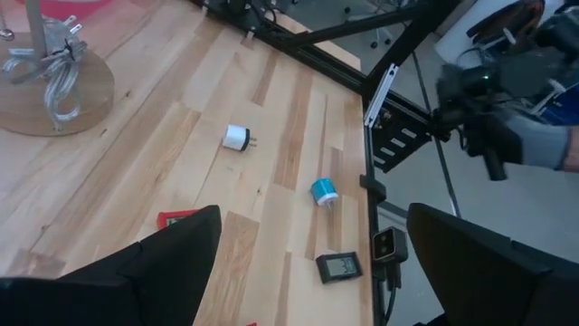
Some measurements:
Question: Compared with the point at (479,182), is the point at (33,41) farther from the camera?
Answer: No

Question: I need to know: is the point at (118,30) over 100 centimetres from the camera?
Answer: No

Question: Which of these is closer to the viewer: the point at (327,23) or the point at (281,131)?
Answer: The point at (281,131)

